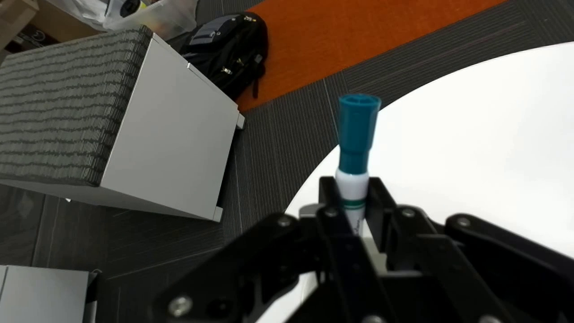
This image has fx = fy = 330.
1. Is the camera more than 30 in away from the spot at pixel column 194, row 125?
Yes
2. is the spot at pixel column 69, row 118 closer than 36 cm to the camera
No
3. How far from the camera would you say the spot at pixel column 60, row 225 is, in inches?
63.3 in
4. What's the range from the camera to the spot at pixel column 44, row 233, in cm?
163.8 cm
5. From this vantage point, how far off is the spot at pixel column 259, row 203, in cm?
118.5 cm
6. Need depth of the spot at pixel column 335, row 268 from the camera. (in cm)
8.9 cm
